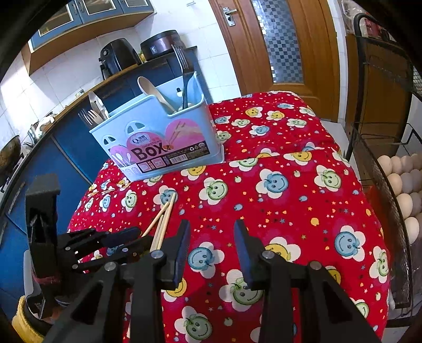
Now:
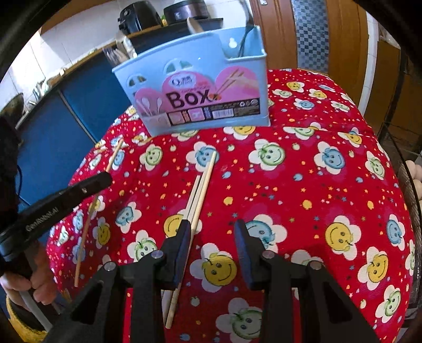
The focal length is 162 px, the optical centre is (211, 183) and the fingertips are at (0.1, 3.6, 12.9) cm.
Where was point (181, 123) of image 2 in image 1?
[149, 170]
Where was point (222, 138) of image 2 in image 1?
[179, 180]
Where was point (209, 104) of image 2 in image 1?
[165, 153]
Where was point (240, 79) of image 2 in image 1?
[184, 129]
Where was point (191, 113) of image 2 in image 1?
[154, 162]
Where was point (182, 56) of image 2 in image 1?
[136, 118]
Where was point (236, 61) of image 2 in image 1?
[177, 114]
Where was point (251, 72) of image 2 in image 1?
[192, 121]
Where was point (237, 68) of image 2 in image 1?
[179, 120]
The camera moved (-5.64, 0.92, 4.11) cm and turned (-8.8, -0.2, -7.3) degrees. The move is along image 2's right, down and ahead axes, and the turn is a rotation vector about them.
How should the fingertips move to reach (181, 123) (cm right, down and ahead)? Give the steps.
Match in image 1: (149, 170)
Lens distortion: too large to triangulate
Depth by eye: about 21.1 cm
Right of the camera: about -4.2 cm
Down from the camera: about -8.3 cm
From the fingertips = (right, down, depth) - fingertips = (-4.2, -8.3, 21.1) - (0.1, 3.6, 12.9) = (-4.3, -11.9, 8.2) cm
If I closed now, would that point be between the fingertips? no
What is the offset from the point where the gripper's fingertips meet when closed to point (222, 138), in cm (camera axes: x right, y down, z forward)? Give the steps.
Match in image 1: (179, 180)
Lens distortion: small
Without the rotation = (179, 180) rotated by (8.8, 0.2, 7.3) degrees = (181, 151)
Parallax in x = 181 - 222 = -41 px
Pixels from centre = 181 - 211 = -30 px
Depth = (focal length * move right - pixels from centre * move ahead) / parallax = (162 * (-5.64) - (-30) * 4.11) / (-41) = (-913.68 - (-123.3)) / (-41) = -790.38 / (-41) = 19.3 cm
Right of the camera = (x - centre x) * depth / focal length = (222 - 211) * 19.3 / 162 = 1.3 cm
Down from the camera = (y - centre y) * depth / focal length = (138 - 183) * 19.3 / 162 = -5.4 cm
From the fingertips = (right, down, depth) - fingertips = (1.3, -5.4, 19.3) - (0.1, 3.6, 12.9) = (1.2, -9.0, 6.4) cm
If I closed now, would that point be between the fingertips? no
